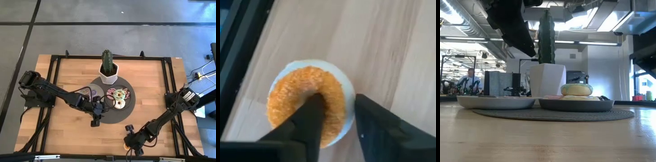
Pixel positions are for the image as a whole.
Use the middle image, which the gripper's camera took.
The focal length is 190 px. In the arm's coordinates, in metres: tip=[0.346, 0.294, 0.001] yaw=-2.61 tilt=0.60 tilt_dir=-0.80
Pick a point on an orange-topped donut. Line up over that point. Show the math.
Orange-topped donut: at (287, 93)
Spot straight below the gripper: (340, 107)
Gap right in the image ≈ -0.026 m
Gap up in the image ≈ 0.006 m
Image right, in the arm's axes = (cos(yaw), sin(yaw)) = (cos(-2.61), sin(-2.61)) = (-0.862, -0.507)
Image up, in the arm's axes = (-sin(yaw), cos(yaw)) = (0.507, -0.862)
Move = gap right · image right + gap up · image up = -0.026 · (-0.862, -0.507) + 0.006 · (0.507, -0.862) = (0.025, 0.008) m
Target = tip + move = (0.346, 0.294) + (0.025, 0.008) = (0.371, 0.302) m
Length of the move = √(0.025² + 0.008²) = 0.026 m
Lined up before moving (within 0.02 m)? 0.026 ≥ 0.02, so no
